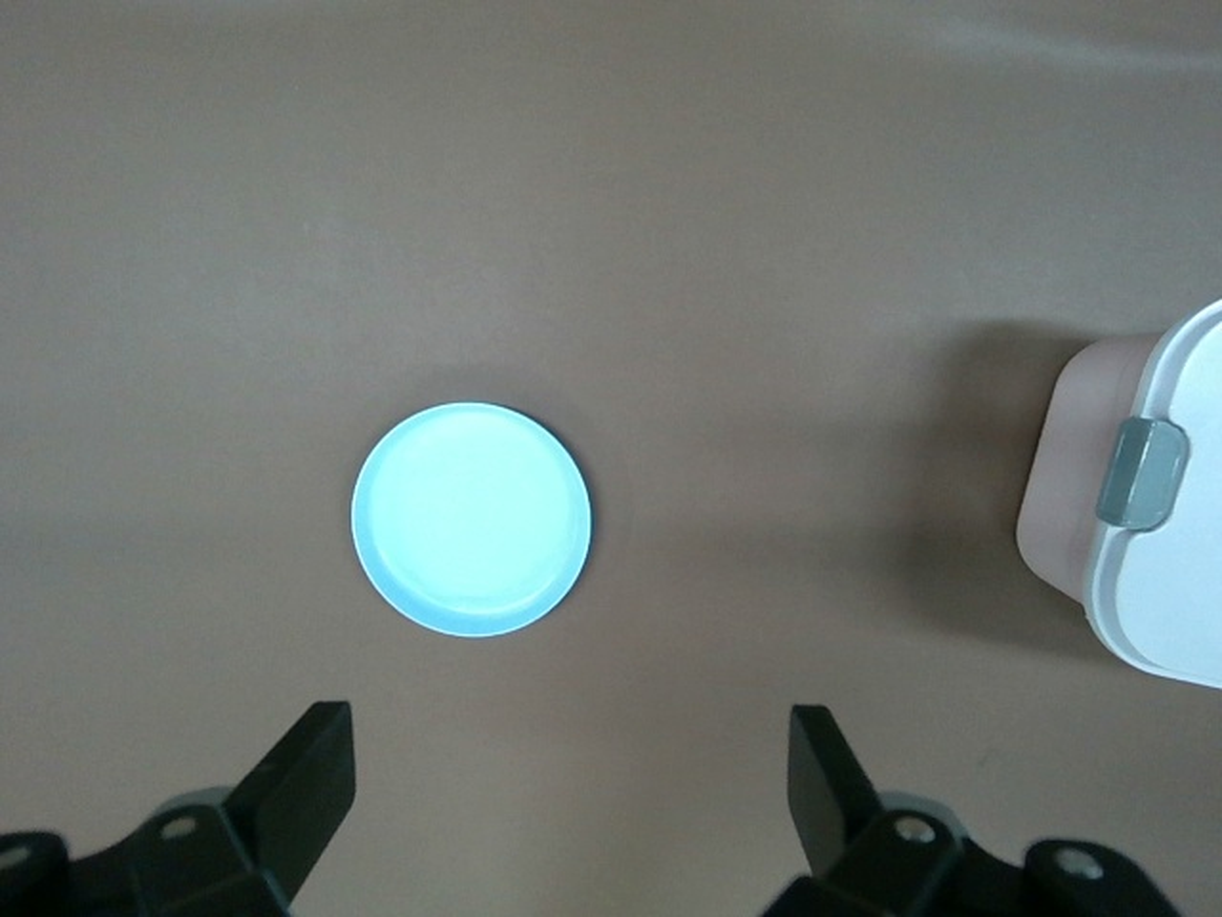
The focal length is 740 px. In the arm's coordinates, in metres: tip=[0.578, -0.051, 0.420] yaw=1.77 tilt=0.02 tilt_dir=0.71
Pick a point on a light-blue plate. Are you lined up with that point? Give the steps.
Light-blue plate: pixel (472, 518)
Where the gripper would land: (598, 487)
Error right in the picture ≈ -0.101 m
Error up in the picture ≈ -0.024 m
Picture right, in the arm's axes = (cos(yaw), sin(yaw)) = (cos(1.77), sin(1.77)) = (-0.198, 0.980)
Picture up, in the arm's axes = (-sin(yaw), cos(yaw)) = (-0.980, -0.198)
Move = error right × picture right + error up × picture up = -0.101 × (-0.198, 0.980) + (-0.024) × (-0.980, -0.198) = (0.044, -0.094) m
Target = tip + move = (0.578, -0.051) + (0.044, -0.094) = (0.622, -0.145) m
Length of the move = √(0.044² + (-0.094)²) = 0.104 m
Lined up (within 0.02 m)? 0.104 ≥ 0.02, so no
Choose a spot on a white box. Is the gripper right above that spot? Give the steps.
White box: pixel (1165, 612)
Where the gripper would land: (598, 487)
Error right in the picture ≈ 0.345 m
Error up in the picture ≈ -0.061 m
Picture right, in the arm's axes = (cos(yaw), sin(yaw)) = (cos(1.77), sin(1.77)) = (-0.198, 0.980)
Picture up, in the arm's axes = (-sin(yaw), cos(yaw)) = (-0.980, -0.198)
Move = error right × picture right + error up × picture up = 0.345 × (-0.198, 0.980) + (-0.061) × (-0.980, -0.198) = (-0.009, 0.350) m
Target = tip + move = (0.578, -0.051) + (-0.009, 0.350) = (0.569, 0.299) m
Length of the move = √((-0.009)² + 0.350²) = 0.350 m
Lined up (within 0.02 m)? 0.350 ≥ 0.02, so no
